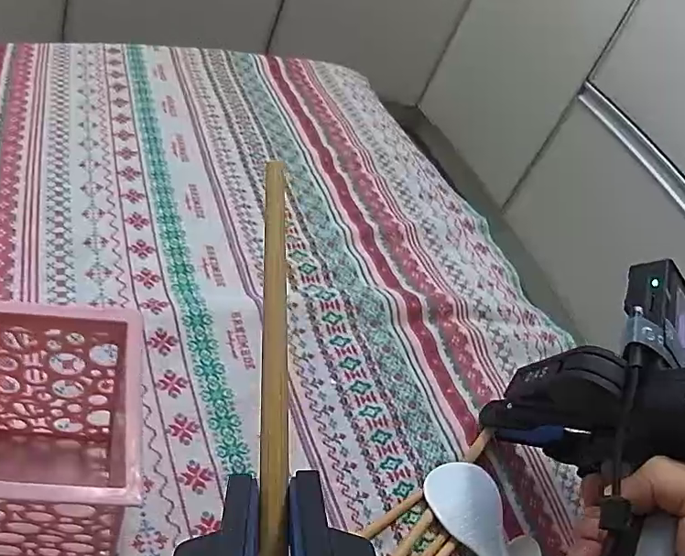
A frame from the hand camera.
> For the log: distance between the surface at x=683, y=419 and the surface at x=505, y=201?
About 953 mm.
> For the log: distance between the surface at x=386, y=41 and the surface at x=342, y=56?
About 105 mm.
> For the log: distance between the surface at x=683, y=305 and the surface at x=571, y=397?
About 84 mm.
> In this picture, how far from the camera is the surface at x=386, y=41?
About 1170 mm.
> Give me the range from the camera to the surface at x=392, y=472.
About 320 mm.
> Which object lies further away from the lens, the surface at x=571, y=397 or the surface at x=342, y=56?
The surface at x=342, y=56.
> Check if the surface at x=683, y=419 is closer to camera than the surface at x=505, y=201. Answer yes or no.
Yes.
> From this vantage point, how far off is the surface at x=683, y=305?
About 262 mm.
